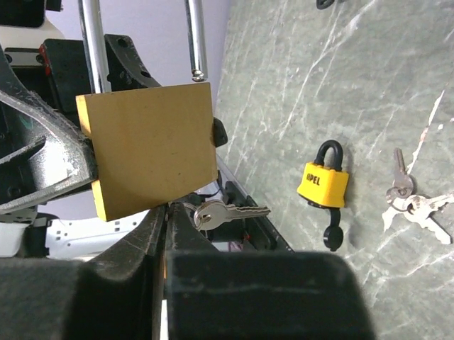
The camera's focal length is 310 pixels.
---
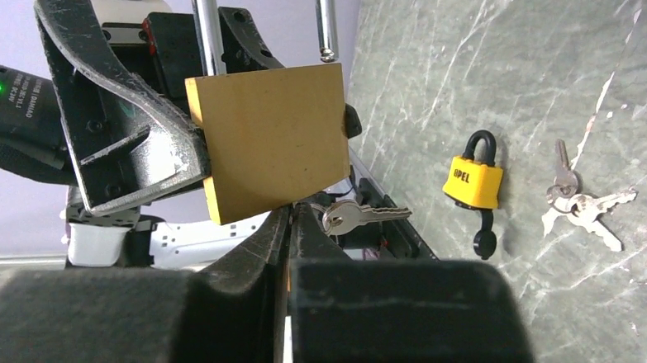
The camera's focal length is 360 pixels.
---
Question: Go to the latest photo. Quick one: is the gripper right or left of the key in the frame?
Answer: Left

